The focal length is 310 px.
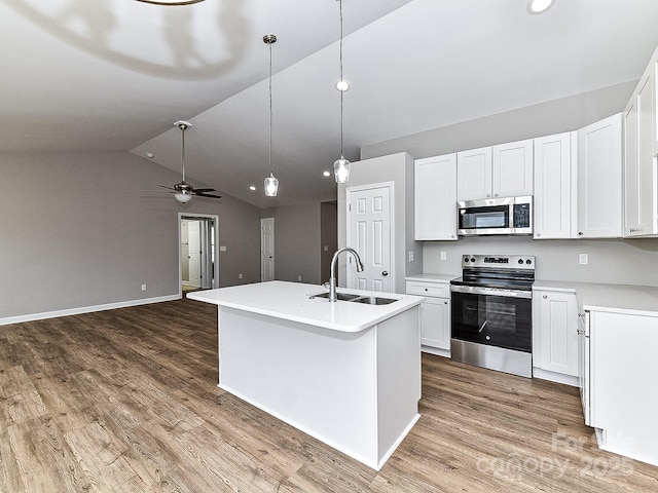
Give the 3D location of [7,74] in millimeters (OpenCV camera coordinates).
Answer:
(-2667, -1429, 2549)

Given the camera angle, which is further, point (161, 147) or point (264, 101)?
point (161, 147)

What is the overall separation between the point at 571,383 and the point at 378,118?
3.50m

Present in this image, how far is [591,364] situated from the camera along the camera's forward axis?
202 centimetres

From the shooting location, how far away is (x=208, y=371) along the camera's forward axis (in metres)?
3.21

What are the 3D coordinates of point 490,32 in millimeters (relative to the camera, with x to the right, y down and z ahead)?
(1342, -1777, 2545)

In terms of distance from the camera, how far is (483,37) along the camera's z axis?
2605 millimetres

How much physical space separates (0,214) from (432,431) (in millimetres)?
6878

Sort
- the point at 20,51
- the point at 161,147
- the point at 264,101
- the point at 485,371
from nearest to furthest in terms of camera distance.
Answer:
the point at 20,51, the point at 485,371, the point at 264,101, the point at 161,147

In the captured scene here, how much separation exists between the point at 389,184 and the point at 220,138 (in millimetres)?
3340

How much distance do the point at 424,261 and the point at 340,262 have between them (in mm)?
1241

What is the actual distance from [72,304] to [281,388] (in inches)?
218

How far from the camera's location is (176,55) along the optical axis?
8.89 feet

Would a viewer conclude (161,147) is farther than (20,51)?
Yes

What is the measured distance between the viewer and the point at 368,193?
4.07 m

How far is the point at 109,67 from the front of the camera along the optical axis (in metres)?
2.72

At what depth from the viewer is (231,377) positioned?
275cm

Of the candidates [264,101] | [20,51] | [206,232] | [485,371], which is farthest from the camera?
[206,232]

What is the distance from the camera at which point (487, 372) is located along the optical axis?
10.2 feet

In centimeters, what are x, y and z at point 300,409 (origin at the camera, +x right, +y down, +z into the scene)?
(-21, 118, 223)

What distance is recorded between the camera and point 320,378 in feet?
6.93

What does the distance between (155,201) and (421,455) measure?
7069mm

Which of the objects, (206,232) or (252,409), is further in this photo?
(206,232)
